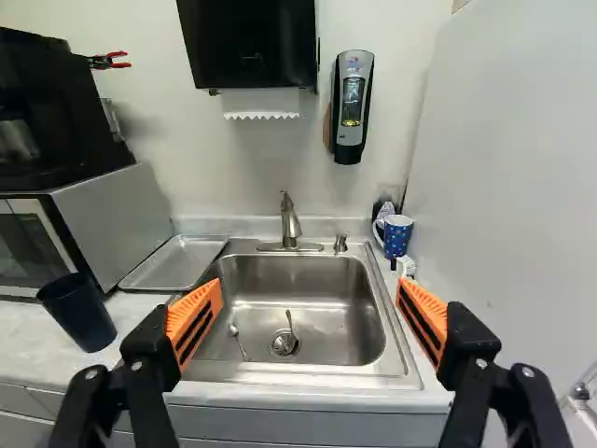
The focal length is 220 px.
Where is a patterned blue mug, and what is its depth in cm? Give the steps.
Location: (396, 224)
Opposite edges: (392, 215), (392, 258)
Span in the image = 258 - 215 = 43 px
Actual span ~ 14.3 cm
Depth = focal length * actual span / span in the image = 220 * 14.3 / 43 = 73.2 cm
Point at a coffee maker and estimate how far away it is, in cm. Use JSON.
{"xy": [59, 142], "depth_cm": 54.4}
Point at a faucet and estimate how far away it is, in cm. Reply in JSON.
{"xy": [291, 224], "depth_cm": 62.5}
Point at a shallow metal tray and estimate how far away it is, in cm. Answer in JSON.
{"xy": [174, 268], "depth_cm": 76.1}
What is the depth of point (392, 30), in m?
0.618
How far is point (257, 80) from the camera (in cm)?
52.1
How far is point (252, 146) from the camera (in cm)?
80.4
